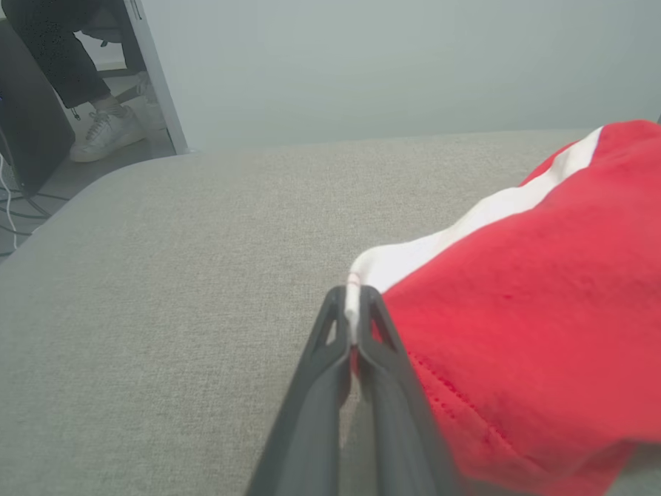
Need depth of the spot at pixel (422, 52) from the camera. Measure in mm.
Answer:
599 millimetres
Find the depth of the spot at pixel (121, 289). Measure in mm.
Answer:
258 millimetres
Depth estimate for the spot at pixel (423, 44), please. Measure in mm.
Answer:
592 millimetres
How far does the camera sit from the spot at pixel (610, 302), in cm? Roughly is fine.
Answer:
12 centimetres
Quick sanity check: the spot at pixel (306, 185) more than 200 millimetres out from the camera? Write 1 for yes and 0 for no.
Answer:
1
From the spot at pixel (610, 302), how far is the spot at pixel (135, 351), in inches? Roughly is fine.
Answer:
9 inches
